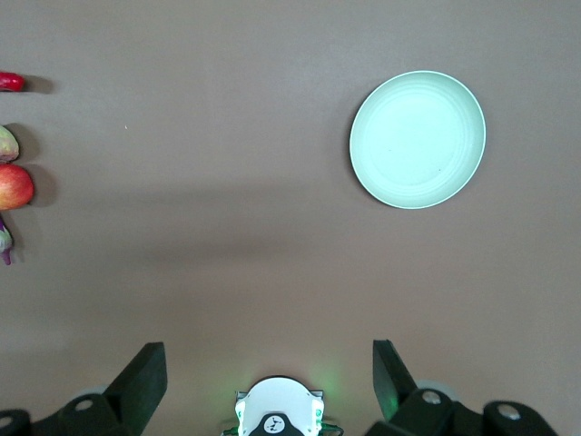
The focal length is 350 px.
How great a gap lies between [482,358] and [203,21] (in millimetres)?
815

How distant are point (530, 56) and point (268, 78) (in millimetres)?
425

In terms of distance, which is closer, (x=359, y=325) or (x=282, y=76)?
(x=282, y=76)

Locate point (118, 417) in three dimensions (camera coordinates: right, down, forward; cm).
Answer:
(-5.5, 6.3, 11.1)

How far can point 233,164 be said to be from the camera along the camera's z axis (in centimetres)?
61.8

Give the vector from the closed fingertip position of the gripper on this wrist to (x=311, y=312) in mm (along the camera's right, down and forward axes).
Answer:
(49, 124, 528)

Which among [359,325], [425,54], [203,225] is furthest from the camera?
[359,325]

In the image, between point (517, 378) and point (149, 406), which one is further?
point (517, 378)

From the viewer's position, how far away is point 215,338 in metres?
0.712

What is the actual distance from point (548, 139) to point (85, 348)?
38.11 inches

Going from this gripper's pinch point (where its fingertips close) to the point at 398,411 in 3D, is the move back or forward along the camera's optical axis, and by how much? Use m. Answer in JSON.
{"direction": "back", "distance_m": 0.063}

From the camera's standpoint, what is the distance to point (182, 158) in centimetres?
61.7

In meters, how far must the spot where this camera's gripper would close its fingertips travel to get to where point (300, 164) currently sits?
0.478

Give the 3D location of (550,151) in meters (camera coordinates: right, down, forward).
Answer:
(0.444, -0.117, 0.599)

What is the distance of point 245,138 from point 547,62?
20.00 inches

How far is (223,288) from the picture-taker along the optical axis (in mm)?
681

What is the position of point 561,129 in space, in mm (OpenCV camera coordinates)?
(455, -152, 589)

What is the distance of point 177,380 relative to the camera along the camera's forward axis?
0.740 meters

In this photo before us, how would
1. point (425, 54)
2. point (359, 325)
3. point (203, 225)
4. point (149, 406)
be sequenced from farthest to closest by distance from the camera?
point (359, 325) > point (203, 225) > point (425, 54) > point (149, 406)

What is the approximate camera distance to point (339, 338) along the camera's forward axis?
70.6cm

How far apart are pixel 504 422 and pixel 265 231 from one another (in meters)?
0.569

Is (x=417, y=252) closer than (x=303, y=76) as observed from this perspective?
No

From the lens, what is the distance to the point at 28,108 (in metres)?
0.599

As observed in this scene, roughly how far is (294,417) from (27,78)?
0.764m

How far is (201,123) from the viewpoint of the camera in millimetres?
600

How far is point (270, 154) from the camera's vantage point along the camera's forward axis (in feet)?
2.008

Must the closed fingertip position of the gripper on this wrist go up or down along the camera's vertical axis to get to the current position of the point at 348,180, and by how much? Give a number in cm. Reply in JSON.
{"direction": "up", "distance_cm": 12.9}
